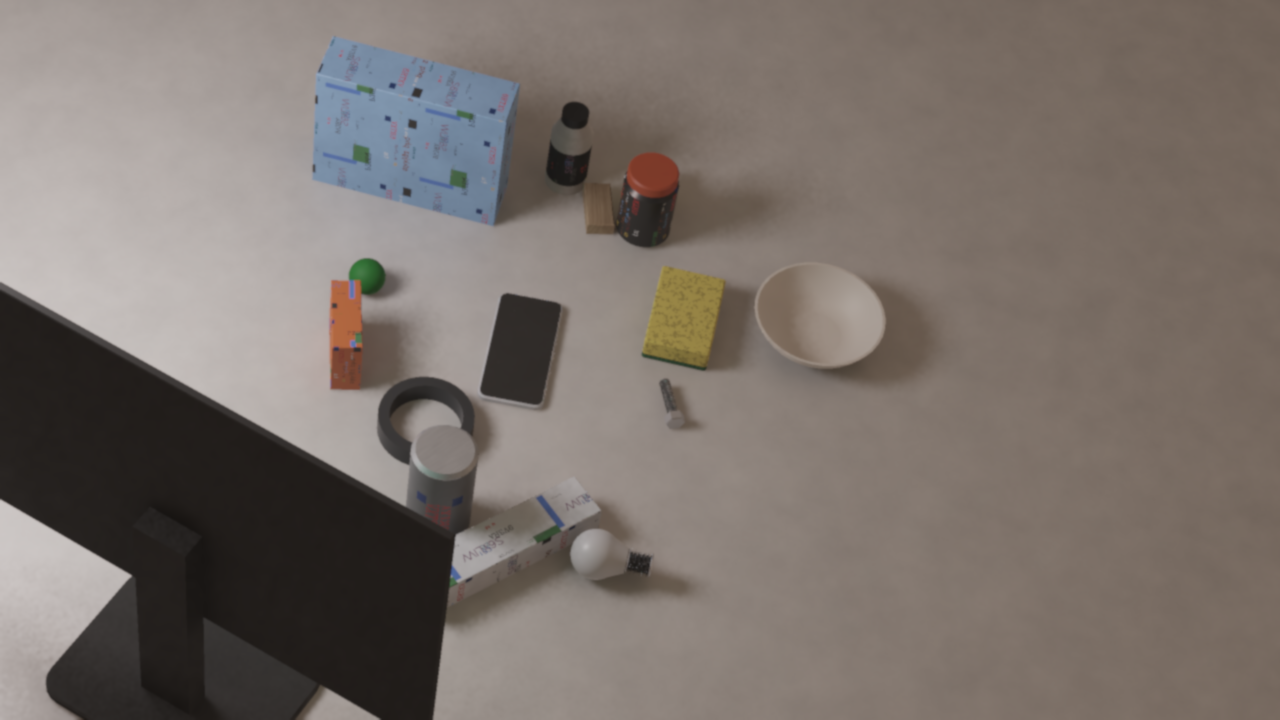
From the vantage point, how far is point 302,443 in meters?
2.616

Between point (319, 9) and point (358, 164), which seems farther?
point (319, 9)

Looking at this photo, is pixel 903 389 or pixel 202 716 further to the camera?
pixel 903 389

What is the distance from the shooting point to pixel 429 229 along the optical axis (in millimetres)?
2813

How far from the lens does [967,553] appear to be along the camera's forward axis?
2.636m

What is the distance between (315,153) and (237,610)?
0.699m

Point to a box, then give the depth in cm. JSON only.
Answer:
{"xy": [413, 130], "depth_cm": 273.6}

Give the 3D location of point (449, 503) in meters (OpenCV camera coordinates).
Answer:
(-0.186, 0.140, 2.500)

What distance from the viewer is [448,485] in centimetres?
247.4

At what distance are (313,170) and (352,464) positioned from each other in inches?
15.28

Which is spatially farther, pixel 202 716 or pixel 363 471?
pixel 363 471

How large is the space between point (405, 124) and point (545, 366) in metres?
0.301

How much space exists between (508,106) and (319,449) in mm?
418

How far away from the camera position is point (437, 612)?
2.086 metres

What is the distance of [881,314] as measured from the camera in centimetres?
276.8

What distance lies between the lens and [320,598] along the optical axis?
7.122 feet

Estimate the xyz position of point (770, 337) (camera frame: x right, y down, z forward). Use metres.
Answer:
(0.141, -0.024, 2.754)

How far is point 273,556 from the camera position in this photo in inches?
85.16
